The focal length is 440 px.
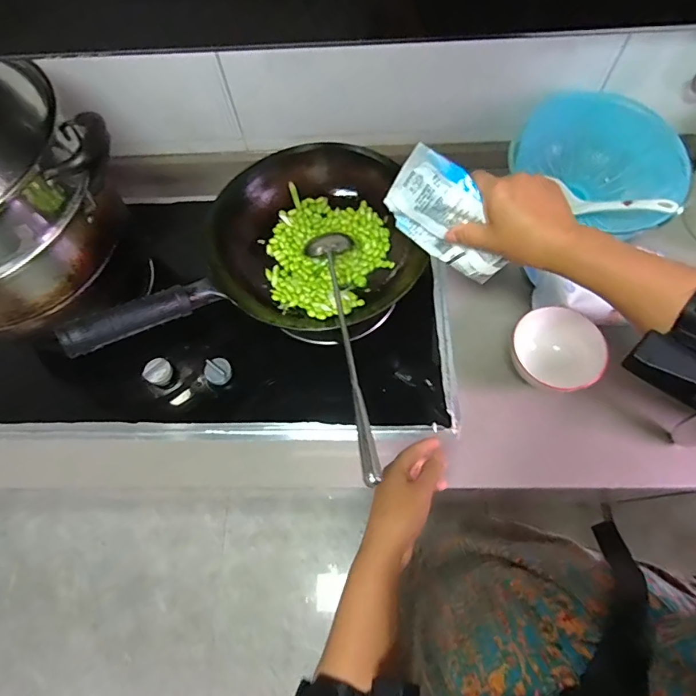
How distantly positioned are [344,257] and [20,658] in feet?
4.90

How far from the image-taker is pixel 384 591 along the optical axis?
392 millimetres

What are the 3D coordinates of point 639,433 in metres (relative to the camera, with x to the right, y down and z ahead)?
(0.418, 0.123, 0.629)

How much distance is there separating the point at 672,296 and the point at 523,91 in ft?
1.69

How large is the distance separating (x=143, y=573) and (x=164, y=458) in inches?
13.11

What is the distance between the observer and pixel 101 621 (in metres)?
1.27

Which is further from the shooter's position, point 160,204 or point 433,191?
point 160,204

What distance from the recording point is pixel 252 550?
4.281 feet

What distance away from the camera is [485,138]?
2.526 ft

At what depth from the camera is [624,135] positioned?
27.64 inches

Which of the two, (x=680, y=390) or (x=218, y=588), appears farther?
(x=218, y=588)

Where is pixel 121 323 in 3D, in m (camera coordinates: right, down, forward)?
(-0.253, -0.028, 0.488)

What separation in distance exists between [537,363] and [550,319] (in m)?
0.07

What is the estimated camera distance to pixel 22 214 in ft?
1.72

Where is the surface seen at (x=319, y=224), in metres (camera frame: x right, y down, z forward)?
(-0.046, -0.198, 0.702)

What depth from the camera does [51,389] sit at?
2.585ft

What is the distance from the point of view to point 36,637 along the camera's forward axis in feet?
4.17

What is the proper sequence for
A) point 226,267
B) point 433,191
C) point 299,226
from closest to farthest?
point 433,191 < point 226,267 < point 299,226

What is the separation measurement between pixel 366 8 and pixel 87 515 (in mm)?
1482

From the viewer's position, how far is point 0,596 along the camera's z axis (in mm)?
1450

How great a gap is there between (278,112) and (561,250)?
0.59 m

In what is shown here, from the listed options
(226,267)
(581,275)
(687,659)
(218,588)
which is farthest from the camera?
(218,588)

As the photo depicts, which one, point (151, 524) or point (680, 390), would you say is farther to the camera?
point (151, 524)
